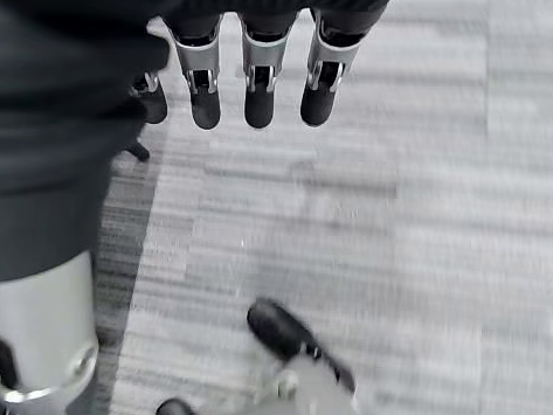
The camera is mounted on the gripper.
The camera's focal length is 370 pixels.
What is the depth value of point (201, 122)? Use cm.
=> 18.4cm
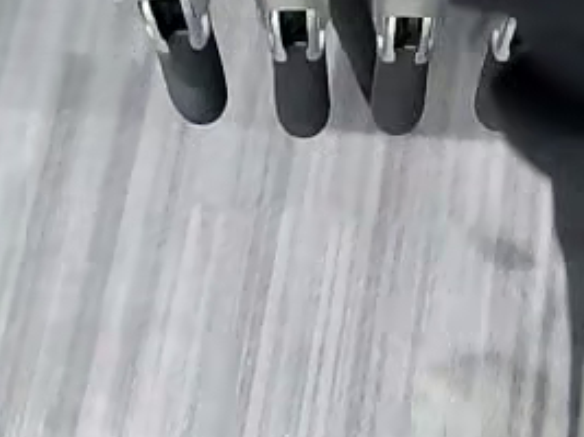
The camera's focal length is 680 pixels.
What is the depth value of point (403, 226)? Use cm.
=> 71.2cm
